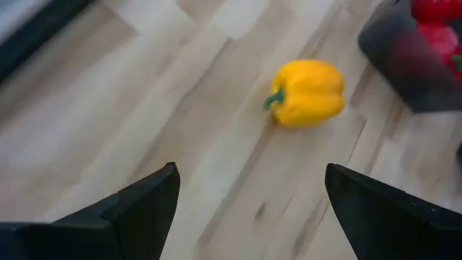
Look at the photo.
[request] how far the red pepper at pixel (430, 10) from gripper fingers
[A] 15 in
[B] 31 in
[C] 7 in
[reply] [A] 15 in
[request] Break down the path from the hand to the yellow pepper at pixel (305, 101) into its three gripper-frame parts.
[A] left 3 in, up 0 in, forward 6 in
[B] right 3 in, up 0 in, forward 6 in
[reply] [B] right 3 in, up 0 in, forward 6 in
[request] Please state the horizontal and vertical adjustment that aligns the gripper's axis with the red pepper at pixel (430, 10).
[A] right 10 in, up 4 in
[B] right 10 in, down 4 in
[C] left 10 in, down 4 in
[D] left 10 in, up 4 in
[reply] [A] right 10 in, up 4 in
